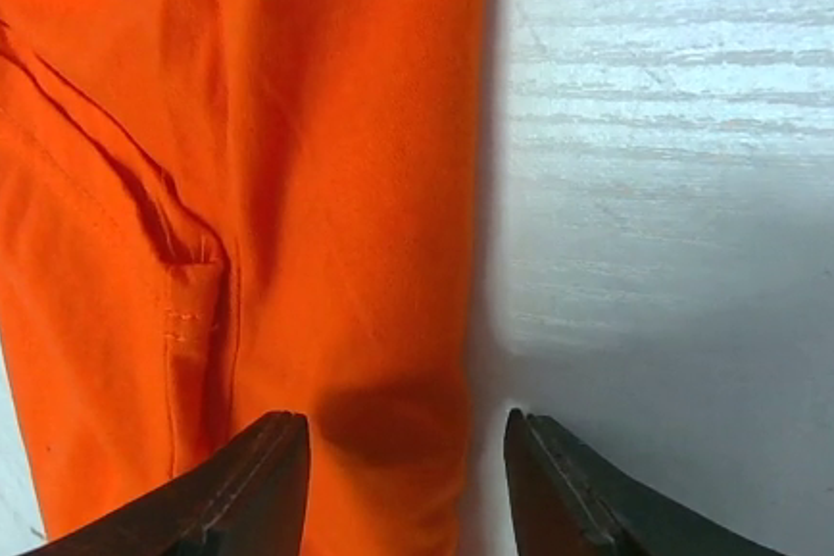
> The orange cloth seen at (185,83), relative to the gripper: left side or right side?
Left.
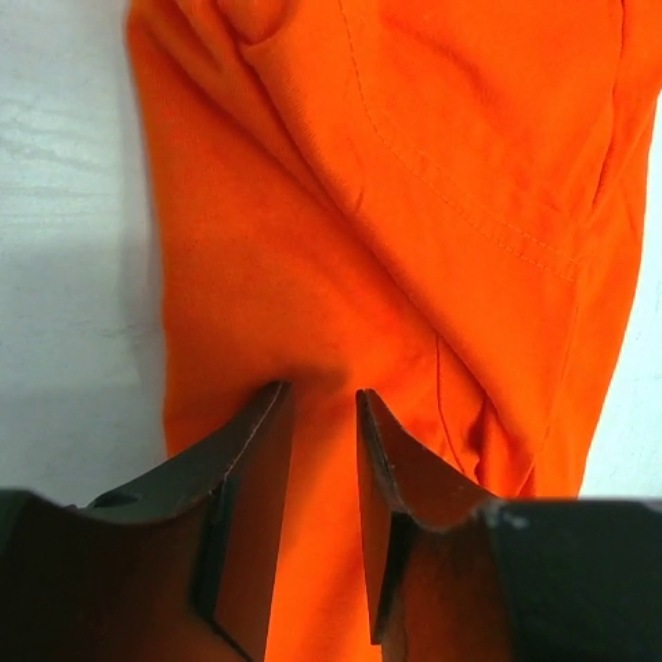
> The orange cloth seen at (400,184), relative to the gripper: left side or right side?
Right.
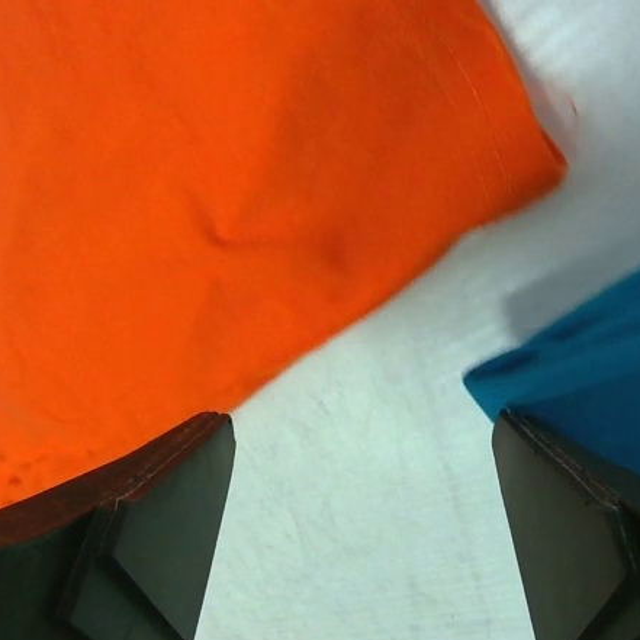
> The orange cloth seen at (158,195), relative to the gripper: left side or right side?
Left.
